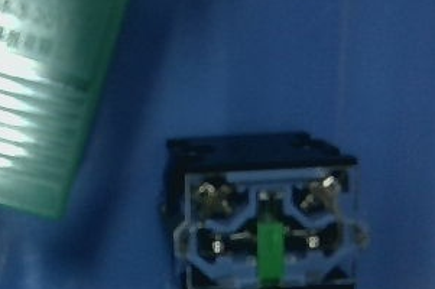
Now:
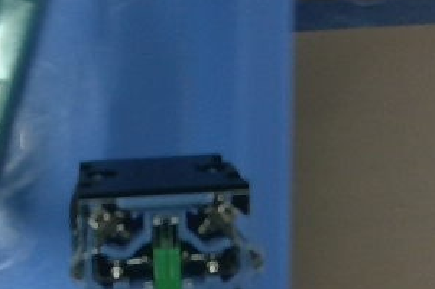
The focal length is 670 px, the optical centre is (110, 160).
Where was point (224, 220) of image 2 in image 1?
moved
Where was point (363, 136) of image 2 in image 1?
out of view
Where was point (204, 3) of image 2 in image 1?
out of view
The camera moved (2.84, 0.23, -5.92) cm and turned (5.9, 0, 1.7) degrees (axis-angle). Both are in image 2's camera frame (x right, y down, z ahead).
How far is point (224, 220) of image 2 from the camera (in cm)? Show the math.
In image 1: it moved, so can't triangulate
Depth by eye ≈ 12.7 cm
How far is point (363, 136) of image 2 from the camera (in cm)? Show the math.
In image 1: out of view, so can't triangulate
Depth by eye ≈ 21.6 cm
